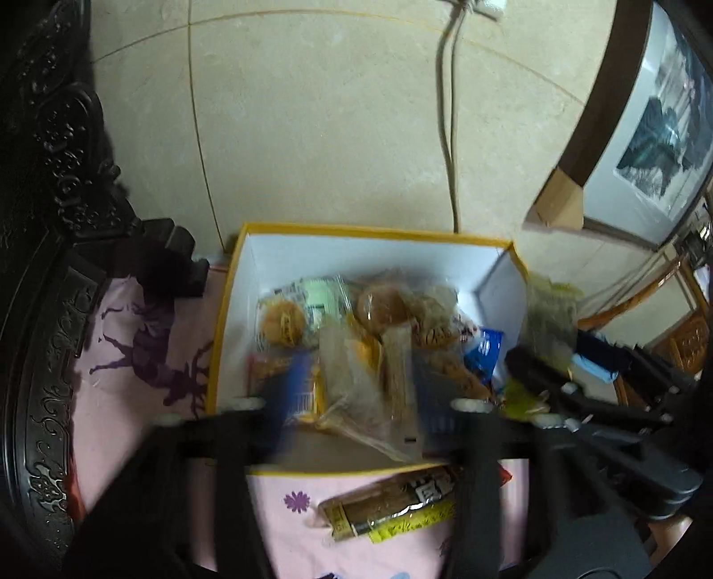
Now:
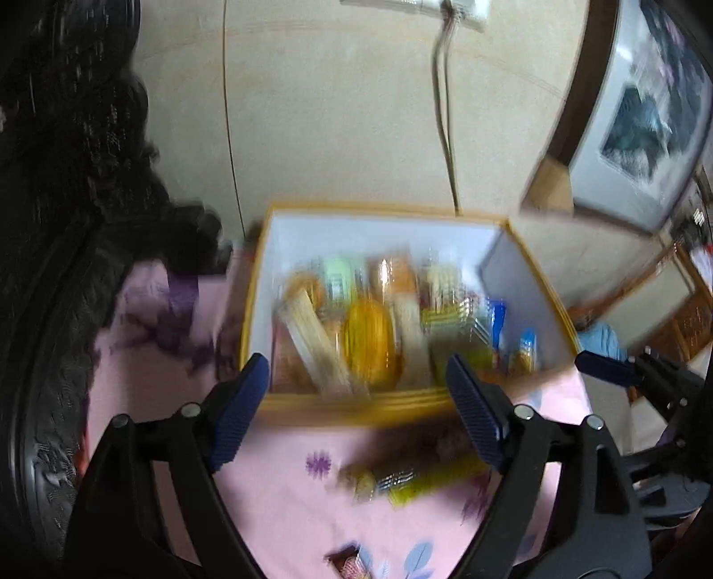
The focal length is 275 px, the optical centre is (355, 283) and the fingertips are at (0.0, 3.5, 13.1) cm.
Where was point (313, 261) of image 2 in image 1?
[293, 283]
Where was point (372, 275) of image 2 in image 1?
[357, 301]
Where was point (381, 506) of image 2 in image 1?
[359, 543]
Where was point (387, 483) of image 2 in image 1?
[365, 523]
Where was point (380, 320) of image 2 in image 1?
[365, 354]
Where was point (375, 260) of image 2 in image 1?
[361, 284]
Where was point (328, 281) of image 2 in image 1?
[308, 307]
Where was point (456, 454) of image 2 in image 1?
[436, 498]
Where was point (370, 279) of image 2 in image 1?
[355, 306]
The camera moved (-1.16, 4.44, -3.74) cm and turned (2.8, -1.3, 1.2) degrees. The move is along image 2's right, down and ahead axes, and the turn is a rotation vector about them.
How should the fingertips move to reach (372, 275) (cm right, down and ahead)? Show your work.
Match in image 1: (357, 301)
Lens distortion: small
Without the rotation = (357, 301) rotated by (-2.8, 1.3, -1.2) degrees = (364, 314)
Disparity in y = 314 - 275 = 39 px
Pixels from centre = 314 - 283 = 31 px
Depth = (focal length * move down - pixels from centre * move ahead) / disparity = (275 * 4.44 - 31 * (-3.74)) / 39 = (1221 - (-115.94)) / 39 = 1336.94 / 39 = 34.3 cm
Right of the camera = (x - centre x) * depth / focal length = (372 - 355) * 34.3 / 275 = 2.1 cm
Down from the camera = (y - centre y) * depth / focal length = (275 - 283) * 34.3 / 275 = -1.0 cm
Offset = (right, down, depth) - fingertips = (2.1, -1.0, 34.3) - (0.0, 3.5, 13.1) = (2.1, -4.5, 21.2) cm
If I closed now, would that point be between the fingertips? no
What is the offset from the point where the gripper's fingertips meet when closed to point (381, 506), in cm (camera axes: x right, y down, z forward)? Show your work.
Match in image 1: (359, 543)
Lens distortion: too large to triangulate
Depth by eye ≈ 21.1 cm
Right of the camera ≈ 2.7 cm
Down from the camera ≈ 22.7 cm
Offset = (right, down, depth) - fingertips = (2.7, 22.7, 21.1) - (0.0, 3.5, 13.1) = (2.7, 19.2, 8.0) cm
If I closed now, would that point be between the fingertips? no
